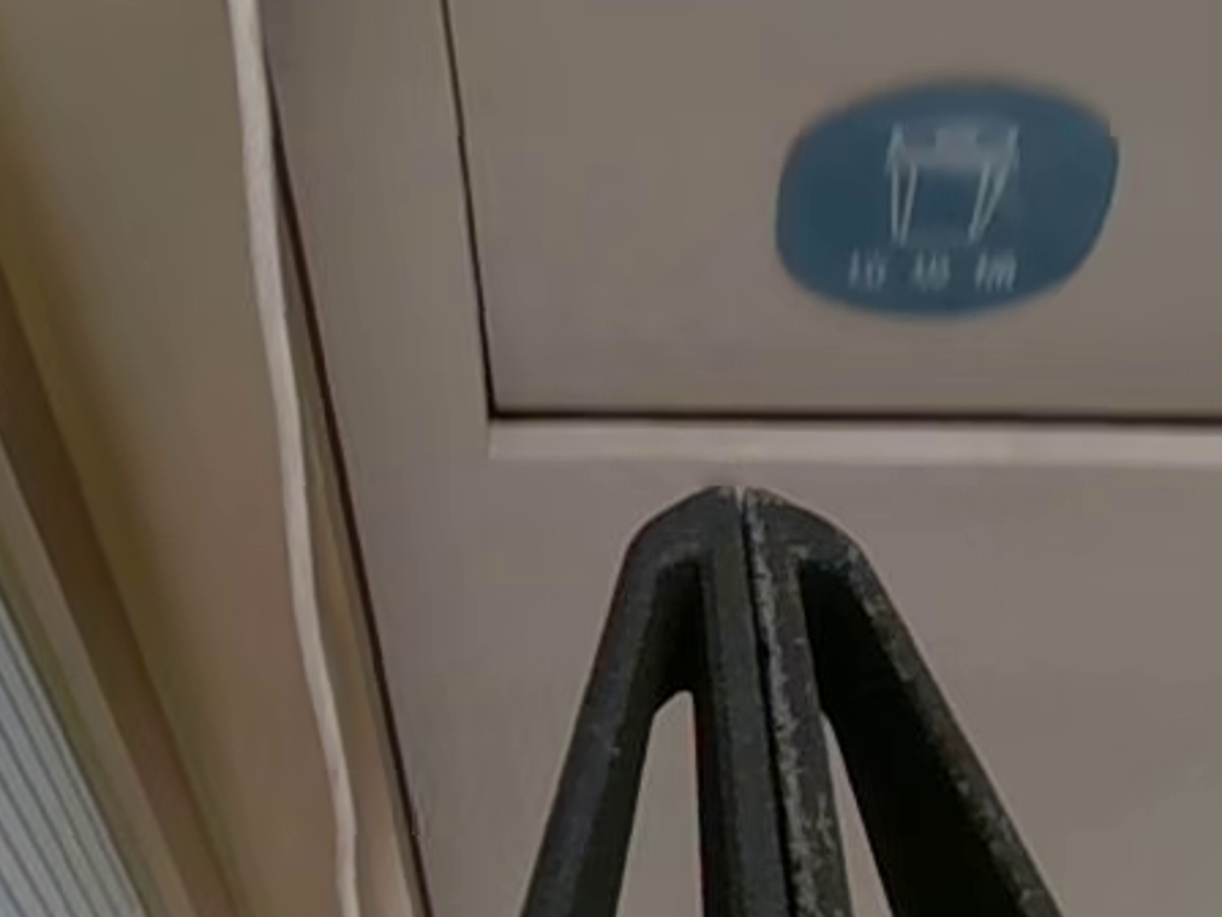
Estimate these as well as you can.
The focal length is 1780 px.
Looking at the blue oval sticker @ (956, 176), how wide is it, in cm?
10
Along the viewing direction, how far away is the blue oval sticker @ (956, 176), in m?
0.52
